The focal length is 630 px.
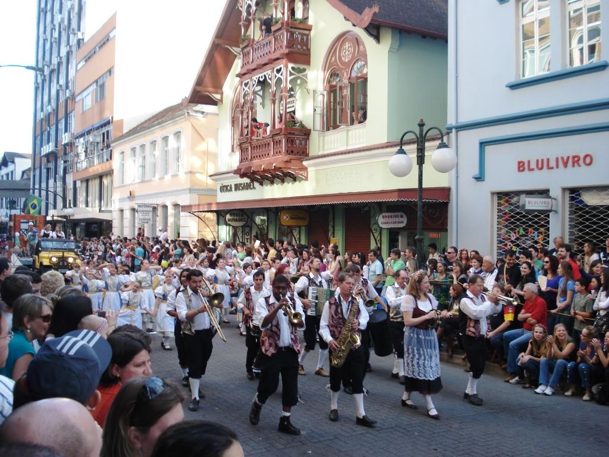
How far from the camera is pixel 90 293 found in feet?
47.4

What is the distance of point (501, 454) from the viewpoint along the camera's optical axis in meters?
6.78

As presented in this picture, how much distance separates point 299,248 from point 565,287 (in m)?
9.98

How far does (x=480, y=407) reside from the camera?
346 inches

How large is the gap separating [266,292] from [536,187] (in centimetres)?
857

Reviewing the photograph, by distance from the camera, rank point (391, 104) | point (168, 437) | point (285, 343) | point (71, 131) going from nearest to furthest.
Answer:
1. point (168, 437)
2. point (285, 343)
3. point (391, 104)
4. point (71, 131)

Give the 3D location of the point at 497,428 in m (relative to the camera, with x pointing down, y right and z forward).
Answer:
(2.46, 2.38, 7.74)

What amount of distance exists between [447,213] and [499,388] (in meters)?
7.23

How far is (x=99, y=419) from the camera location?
3850 mm

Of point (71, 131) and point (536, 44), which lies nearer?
point (536, 44)

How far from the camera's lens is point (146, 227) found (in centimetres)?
3647

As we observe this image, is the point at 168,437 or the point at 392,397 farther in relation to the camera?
the point at 392,397

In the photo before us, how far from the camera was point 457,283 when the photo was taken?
38.1 ft

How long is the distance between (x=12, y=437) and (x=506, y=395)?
8.67 meters

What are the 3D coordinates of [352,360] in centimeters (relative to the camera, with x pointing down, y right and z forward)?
(168, 61, 798)

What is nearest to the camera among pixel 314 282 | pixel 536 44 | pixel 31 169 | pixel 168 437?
pixel 168 437

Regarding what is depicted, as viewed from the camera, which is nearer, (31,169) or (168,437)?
(168,437)

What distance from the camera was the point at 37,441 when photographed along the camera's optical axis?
2.10 meters

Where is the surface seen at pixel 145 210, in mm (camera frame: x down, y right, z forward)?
(-892, -7821, 30891)

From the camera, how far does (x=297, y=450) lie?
6.93m

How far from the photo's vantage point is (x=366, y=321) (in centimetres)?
838

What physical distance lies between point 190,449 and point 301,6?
2223 centimetres

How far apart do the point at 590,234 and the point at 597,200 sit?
741mm
